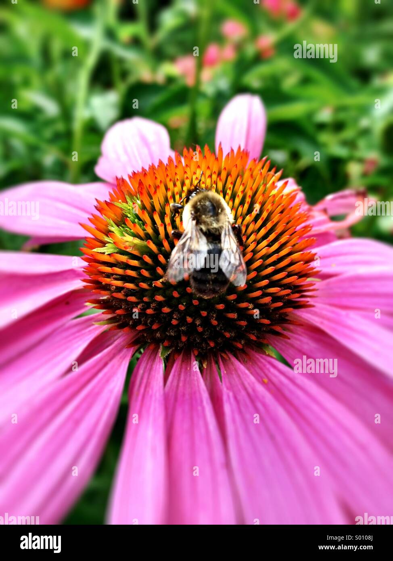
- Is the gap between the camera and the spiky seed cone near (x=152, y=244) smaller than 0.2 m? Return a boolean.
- true
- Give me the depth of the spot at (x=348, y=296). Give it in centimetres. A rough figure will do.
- about 11 cm
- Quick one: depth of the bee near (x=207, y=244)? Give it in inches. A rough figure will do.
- about 4 in
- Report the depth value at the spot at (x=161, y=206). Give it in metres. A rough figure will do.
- about 0.10 m
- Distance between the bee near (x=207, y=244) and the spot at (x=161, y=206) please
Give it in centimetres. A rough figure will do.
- about 1 cm
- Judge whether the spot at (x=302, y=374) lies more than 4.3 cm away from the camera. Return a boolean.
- true
